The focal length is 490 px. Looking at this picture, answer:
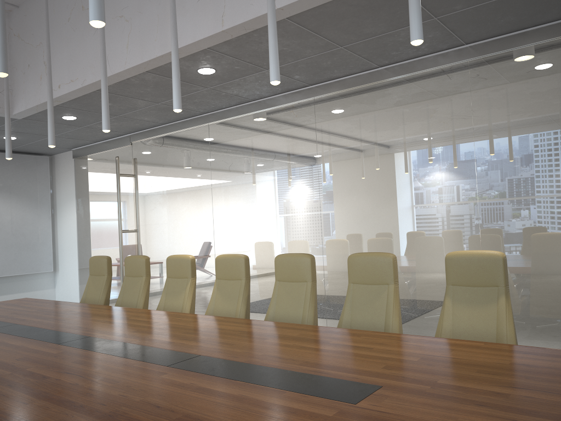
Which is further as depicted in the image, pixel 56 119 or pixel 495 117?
pixel 56 119

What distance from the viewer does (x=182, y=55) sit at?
504cm

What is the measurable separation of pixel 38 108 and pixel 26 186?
3887 millimetres

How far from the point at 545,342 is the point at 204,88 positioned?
486 centimetres

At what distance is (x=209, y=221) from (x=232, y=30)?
3746 millimetres

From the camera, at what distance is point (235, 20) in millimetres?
4379

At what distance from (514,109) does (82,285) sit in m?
8.49

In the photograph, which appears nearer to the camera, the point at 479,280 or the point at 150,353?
the point at 150,353

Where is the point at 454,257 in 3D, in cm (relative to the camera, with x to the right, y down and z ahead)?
(131, 36, 366)

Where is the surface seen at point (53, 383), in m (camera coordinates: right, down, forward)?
(-1.19, 0.91, 2.55)

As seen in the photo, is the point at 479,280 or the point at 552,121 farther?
the point at 552,121

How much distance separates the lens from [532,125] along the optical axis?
16.0 feet

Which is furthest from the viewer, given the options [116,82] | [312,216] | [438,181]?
[312,216]

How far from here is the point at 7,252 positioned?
9704 mm

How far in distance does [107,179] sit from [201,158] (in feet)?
8.56

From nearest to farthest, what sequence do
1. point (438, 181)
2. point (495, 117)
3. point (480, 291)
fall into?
point (480, 291) → point (495, 117) → point (438, 181)

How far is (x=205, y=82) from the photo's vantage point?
6048 mm

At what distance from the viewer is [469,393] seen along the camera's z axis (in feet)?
6.86

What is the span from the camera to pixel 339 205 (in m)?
6.23

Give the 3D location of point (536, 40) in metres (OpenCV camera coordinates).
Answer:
(2.54, -1.69, 4.82)

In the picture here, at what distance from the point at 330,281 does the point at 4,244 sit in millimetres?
7008

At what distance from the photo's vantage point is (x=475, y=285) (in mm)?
3561

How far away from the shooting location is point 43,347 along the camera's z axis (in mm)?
3425
